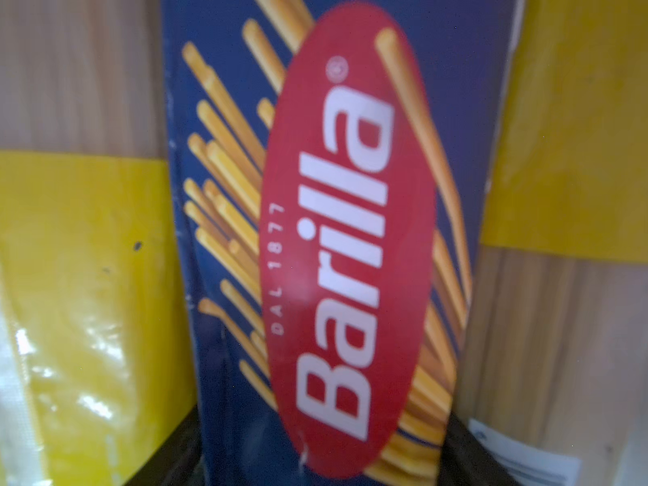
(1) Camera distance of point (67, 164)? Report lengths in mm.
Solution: Looks like 58 millimeters.
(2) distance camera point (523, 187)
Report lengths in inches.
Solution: Depth: 2.5 inches.
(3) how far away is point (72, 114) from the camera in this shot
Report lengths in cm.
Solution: Roughly 5.7 centimeters.
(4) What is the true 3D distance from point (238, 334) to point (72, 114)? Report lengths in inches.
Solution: Straight line: 2.3 inches.
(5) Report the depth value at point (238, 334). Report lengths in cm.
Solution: Roughly 6.1 centimeters.
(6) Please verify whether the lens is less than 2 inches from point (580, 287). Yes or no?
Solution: no
